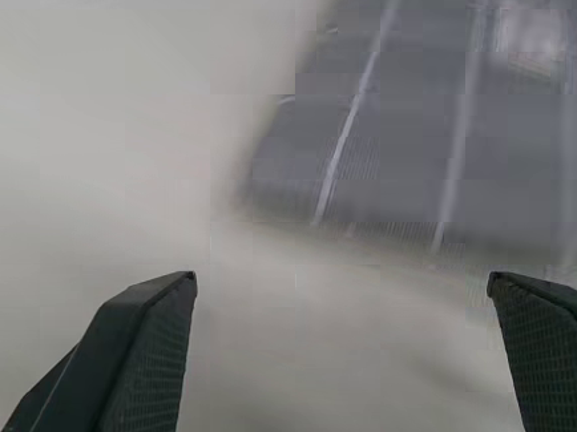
What depth does the camera see the point at [142, 419] at? In inches, please.
2.7 inches or so.

Need the farther of the point at [126, 323] and the point at [339, 302] from the camera.
The point at [339, 302] is deeper.

Distance of the point at [107, 408] from the lens? In inches, please.
It's about 2.3 inches away.

Say how far the point at [107, 408] is from the point at [567, 343]. In inches, please.
I'd say 2.4 inches.

